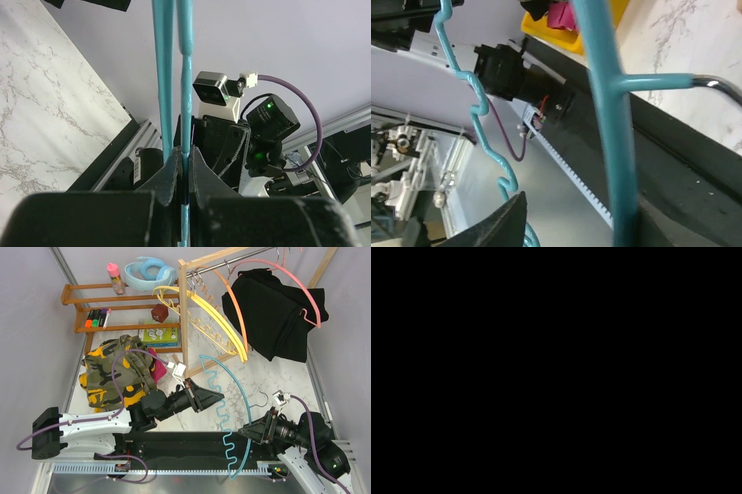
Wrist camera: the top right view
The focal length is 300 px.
Query: How far away is the teal bar @ (601, 64) from the hand's fingertips? No need to be exact.
Result: 0.08 m
